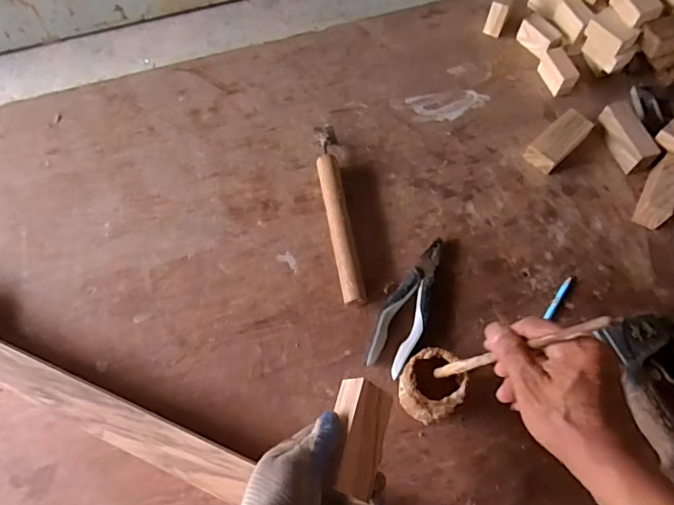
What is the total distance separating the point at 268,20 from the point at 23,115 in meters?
1.527

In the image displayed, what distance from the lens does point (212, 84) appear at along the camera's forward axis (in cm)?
81.0

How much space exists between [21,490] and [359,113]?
0.695 meters

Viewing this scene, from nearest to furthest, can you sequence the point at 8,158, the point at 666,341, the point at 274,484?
the point at 274,484
the point at 666,341
the point at 8,158

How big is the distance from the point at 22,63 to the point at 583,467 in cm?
243.0

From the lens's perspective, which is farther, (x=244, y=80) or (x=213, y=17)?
(x=213, y=17)

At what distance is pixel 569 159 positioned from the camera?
0.740 meters

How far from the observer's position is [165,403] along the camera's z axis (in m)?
0.601

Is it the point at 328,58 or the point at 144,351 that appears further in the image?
the point at 328,58

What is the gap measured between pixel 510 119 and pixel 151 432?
27.17 inches

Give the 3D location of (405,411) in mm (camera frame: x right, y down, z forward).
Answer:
(83, 192, 576)

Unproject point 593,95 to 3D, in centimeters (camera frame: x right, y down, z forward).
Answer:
(42.4, -26.1, 78.9)

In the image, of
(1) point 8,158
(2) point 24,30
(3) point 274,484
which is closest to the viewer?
(3) point 274,484

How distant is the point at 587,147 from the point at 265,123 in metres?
0.514

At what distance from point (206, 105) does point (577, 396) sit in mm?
695

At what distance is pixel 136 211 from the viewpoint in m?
0.721

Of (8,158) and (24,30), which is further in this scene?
(24,30)

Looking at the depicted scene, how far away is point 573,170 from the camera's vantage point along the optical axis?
73.2 centimetres

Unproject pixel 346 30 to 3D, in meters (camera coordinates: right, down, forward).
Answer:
(0.018, -0.410, 0.879)

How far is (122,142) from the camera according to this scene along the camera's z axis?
2.552ft

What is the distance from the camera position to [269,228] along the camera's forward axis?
27.76 inches

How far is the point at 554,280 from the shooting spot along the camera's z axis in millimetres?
652

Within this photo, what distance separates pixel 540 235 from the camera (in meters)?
0.684
